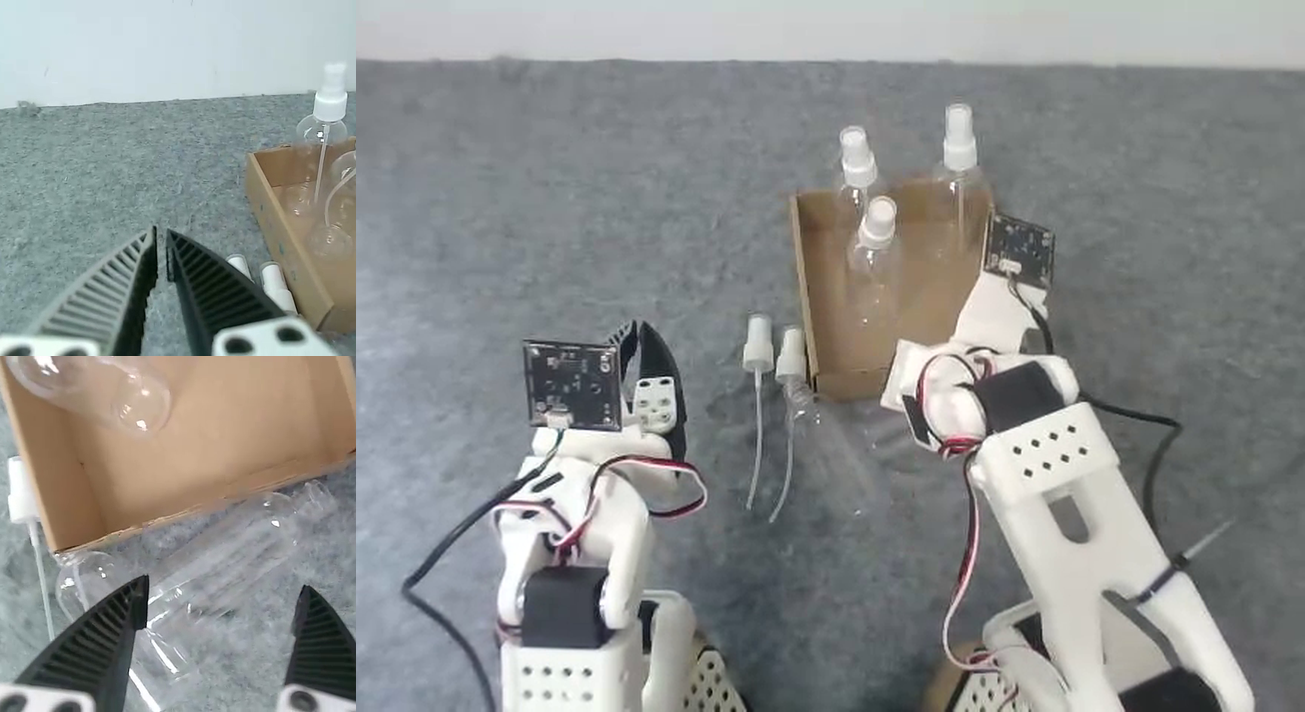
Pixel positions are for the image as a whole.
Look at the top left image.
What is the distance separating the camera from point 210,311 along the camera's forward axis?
0.087 m

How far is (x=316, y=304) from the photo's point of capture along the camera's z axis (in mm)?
215

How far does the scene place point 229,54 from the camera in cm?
46.0

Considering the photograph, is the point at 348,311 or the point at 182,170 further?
the point at 182,170

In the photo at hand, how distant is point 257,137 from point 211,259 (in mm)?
335

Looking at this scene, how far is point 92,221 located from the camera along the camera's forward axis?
33.2 cm

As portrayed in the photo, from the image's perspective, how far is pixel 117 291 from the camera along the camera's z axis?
92 millimetres

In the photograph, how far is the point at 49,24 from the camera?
0.428 metres

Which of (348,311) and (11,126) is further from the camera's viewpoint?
(11,126)

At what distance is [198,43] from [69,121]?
0.672ft

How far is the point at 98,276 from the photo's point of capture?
97mm

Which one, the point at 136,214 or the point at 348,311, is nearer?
the point at 348,311

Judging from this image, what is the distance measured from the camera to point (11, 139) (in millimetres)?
442

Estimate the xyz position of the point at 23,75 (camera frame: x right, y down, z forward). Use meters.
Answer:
(-0.211, -0.140, 0.470)

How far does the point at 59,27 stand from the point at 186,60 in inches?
6.50

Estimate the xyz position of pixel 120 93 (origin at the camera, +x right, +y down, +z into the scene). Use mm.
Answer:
(-83, -123, 493)

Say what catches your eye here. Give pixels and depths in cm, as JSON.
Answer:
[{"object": "pale wall", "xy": [143, 44], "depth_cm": 44.8}]

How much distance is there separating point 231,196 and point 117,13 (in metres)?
0.270
